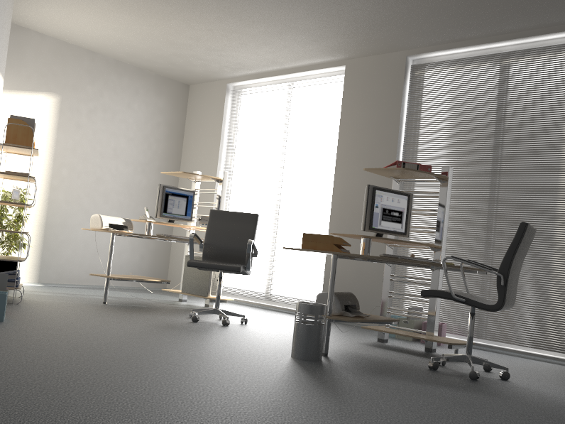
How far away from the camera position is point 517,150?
5.92m

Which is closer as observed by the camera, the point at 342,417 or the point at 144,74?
the point at 342,417

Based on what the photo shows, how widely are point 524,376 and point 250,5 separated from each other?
13.2 ft

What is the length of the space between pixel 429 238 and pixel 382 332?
59.6 inches

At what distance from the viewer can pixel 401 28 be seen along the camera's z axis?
618 cm

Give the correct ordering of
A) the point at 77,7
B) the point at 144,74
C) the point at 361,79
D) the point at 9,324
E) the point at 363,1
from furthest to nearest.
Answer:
the point at 144,74, the point at 361,79, the point at 77,7, the point at 363,1, the point at 9,324

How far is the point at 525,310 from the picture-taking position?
568 centimetres

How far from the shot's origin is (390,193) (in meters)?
5.19

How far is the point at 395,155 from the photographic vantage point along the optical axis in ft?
22.0

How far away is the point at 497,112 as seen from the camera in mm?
6089

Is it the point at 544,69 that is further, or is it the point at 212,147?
the point at 212,147

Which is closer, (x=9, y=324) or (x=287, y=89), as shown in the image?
(x=9, y=324)

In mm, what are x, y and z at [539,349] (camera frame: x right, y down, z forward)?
(2261, 1208, 5558)

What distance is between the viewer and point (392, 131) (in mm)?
6779

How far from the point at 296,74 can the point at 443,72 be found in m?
2.02

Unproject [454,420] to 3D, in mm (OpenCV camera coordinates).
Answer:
(790, 955, 2884)

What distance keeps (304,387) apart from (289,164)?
482 cm

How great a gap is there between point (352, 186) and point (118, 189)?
3.23 meters

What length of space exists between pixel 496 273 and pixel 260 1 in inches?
133

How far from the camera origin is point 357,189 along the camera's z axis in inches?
275

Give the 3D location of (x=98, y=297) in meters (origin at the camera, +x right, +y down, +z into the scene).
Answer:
(-2.03, 0.94, 6.88)

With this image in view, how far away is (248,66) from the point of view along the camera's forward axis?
7.96 meters

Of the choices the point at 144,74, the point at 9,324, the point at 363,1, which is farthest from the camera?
the point at 144,74
